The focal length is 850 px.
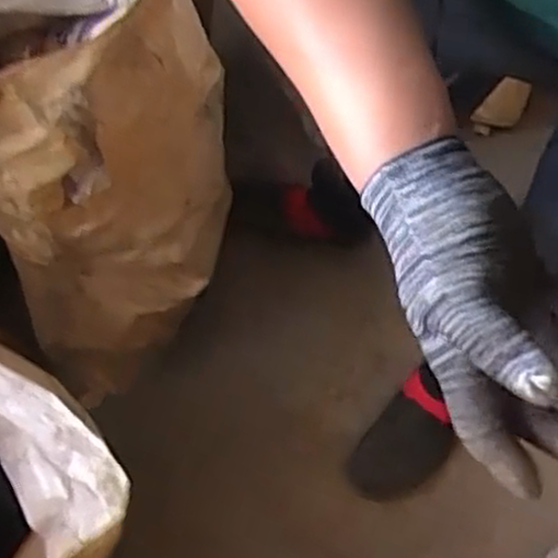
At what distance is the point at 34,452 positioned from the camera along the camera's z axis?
762 mm

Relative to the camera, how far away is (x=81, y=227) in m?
0.920

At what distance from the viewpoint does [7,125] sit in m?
0.773

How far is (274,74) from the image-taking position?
4.523 ft

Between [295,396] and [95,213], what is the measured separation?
0.456m

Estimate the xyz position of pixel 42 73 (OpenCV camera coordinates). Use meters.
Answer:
(-0.214, -0.185, 0.760)

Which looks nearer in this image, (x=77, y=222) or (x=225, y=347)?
(x=77, y=222)

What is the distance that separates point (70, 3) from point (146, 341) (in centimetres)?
45.0

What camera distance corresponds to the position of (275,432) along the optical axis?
120.3cm

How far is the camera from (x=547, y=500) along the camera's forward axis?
1213 mm

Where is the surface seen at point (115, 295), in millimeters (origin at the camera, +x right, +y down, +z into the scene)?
(-215, 22, 1105)

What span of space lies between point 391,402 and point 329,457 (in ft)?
0.395

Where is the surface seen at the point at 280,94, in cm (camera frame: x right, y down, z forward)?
(0.2, -30.0, 138.6)

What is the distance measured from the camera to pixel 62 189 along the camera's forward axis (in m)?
0.862

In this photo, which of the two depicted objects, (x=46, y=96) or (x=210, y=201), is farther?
(x=210, y=201)

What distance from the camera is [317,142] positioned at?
55.69 inches

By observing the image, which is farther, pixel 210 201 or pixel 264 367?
pixel 264 367

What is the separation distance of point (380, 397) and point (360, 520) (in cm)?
18.5

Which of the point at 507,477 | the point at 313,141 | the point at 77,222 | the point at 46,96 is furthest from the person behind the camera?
the point at 313,141

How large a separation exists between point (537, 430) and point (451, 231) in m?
0.119

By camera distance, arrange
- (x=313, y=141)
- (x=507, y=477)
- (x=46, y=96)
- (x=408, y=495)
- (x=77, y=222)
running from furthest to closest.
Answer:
1. (x=313, y=141)
2. (x=408, y=495)
3. (x=77, y=222)
4. (x=46, y=96)
5. (x=507, y=477)

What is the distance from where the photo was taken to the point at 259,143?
1344 millimetres

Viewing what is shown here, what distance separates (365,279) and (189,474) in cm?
43.7
